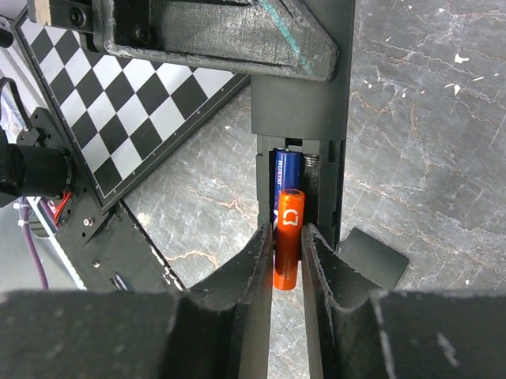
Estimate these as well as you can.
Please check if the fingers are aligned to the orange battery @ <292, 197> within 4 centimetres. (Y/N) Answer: Y
